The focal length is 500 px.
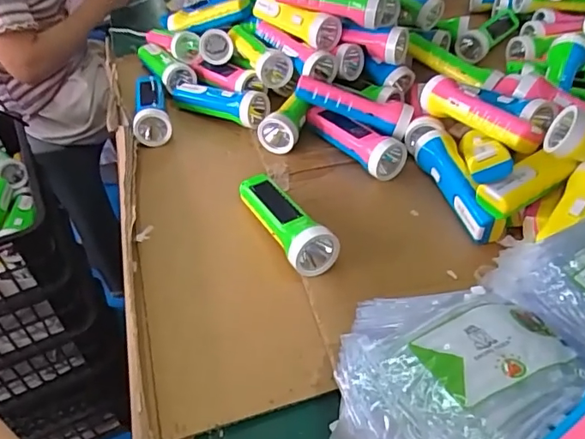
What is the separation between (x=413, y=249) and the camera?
0.578m

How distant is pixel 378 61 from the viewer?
76.6 centimetres

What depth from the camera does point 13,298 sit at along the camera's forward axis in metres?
0.839

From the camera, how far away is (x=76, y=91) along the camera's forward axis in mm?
1140

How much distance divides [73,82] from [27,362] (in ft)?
2.008

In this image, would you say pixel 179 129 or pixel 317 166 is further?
pixel 179 129

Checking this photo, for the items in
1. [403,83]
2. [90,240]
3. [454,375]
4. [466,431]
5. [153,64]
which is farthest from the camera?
[90,240]

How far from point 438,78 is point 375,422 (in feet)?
1.486

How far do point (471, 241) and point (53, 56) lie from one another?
1.204m

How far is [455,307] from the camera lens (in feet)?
1.436

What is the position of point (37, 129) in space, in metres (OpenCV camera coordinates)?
(-0.603, -0.214, 1.191)

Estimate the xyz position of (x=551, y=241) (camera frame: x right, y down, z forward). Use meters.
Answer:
(0.228, 0.019, 0.445)

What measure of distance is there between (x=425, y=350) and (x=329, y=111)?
410mm

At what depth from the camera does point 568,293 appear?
0.408m

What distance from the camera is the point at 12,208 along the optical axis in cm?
89.9

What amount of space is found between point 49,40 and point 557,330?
135.7 centimetres

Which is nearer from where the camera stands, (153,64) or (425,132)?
(425,132)

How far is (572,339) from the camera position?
1.281 feet

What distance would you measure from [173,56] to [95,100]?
1.240 feet

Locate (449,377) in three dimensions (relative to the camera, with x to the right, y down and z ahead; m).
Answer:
(0.119, 0.121, 0.384)

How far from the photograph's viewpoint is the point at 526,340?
1.279 feet

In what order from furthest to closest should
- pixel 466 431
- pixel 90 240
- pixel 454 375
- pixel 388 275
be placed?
pixel 90 240 → pixel 388 275 → pixel 454 375 → pixel 466 431

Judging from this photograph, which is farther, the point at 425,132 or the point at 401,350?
the point at 425,132
